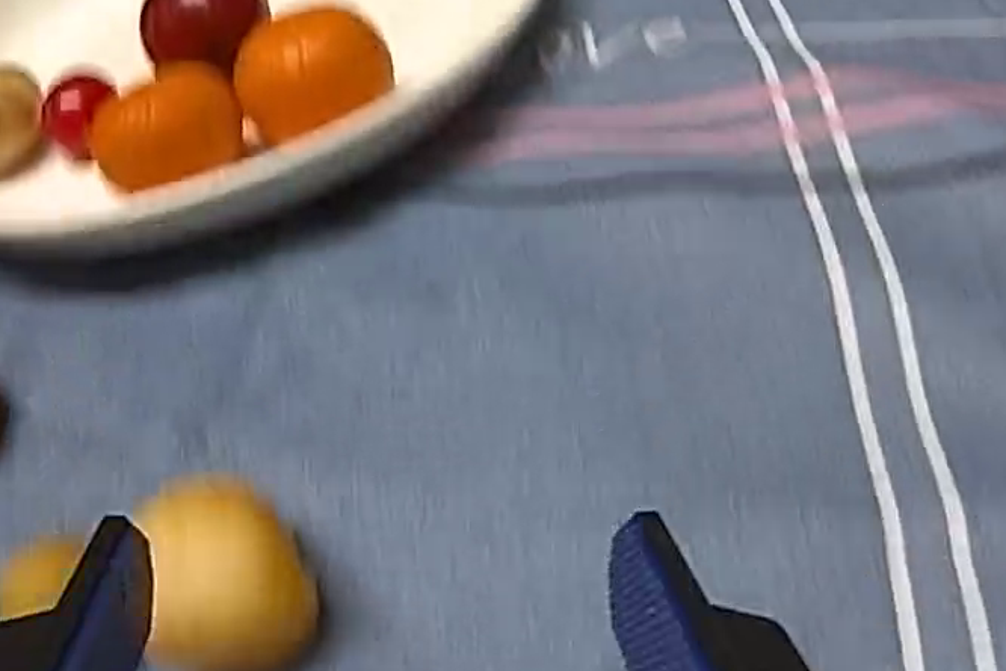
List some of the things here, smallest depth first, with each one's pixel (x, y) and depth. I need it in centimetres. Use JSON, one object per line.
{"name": "orange fruit", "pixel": [183, 123], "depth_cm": 24.6}
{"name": "orange fruit", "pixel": [301, 71], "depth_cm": 24.7}

